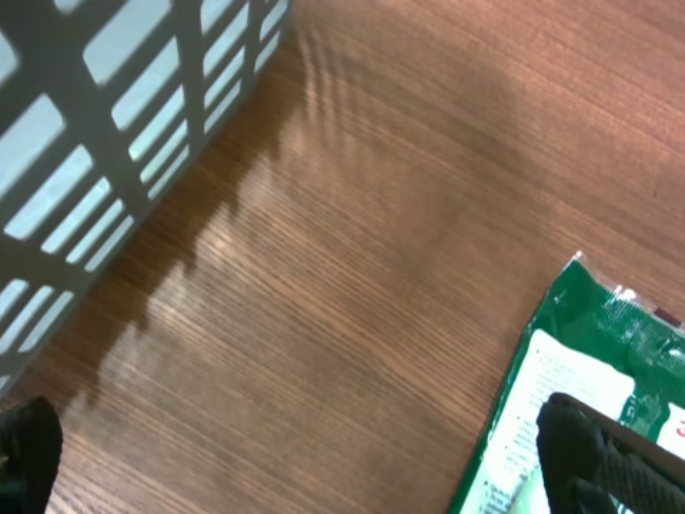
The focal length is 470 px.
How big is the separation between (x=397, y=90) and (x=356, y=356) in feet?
0.49

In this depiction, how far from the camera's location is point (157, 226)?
0.736ft

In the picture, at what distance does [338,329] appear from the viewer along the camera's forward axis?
230 mm

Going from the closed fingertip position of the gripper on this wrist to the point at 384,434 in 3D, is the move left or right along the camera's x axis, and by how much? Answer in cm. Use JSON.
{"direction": "right", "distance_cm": 2.9}

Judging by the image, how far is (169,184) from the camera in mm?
200

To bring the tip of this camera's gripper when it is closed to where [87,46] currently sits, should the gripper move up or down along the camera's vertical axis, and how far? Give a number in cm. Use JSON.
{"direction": "up", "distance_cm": 7.5}

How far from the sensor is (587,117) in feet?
0.93

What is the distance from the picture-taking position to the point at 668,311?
0.26 metres

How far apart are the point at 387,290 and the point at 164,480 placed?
0.14 metres

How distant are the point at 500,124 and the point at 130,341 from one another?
230 mm

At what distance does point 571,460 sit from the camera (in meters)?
0.08

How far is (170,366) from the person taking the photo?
21.2cm

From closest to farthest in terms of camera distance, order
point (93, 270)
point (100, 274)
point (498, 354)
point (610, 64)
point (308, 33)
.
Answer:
point (93, 270)
point (100, 274)
point (498, 354)
point (308, 33)
point (610, 64)

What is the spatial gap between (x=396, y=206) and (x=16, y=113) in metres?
0.19

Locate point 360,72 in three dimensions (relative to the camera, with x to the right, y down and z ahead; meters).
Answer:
(0.010, -0.104, 0.263)

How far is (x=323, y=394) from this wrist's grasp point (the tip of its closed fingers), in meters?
0.13

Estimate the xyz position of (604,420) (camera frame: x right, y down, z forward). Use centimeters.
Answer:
(4.6, 2.9, 8.4)

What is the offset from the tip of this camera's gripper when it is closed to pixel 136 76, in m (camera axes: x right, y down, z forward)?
(-0.042, -0.079, 0.015)

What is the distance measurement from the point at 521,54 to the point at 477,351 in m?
0.18

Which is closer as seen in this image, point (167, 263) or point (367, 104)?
point (167, 263)

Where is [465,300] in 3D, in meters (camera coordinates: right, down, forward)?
(0.063, 0.022, 0.245)

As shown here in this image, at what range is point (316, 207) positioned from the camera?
9.50 inches

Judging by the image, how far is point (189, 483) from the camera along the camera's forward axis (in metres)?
0.20

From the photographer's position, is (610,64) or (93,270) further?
(610,64)

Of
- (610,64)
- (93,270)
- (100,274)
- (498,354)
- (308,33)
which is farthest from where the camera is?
(610,64)

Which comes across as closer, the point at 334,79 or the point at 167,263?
the point at 167,263

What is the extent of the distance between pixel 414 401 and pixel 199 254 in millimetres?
128
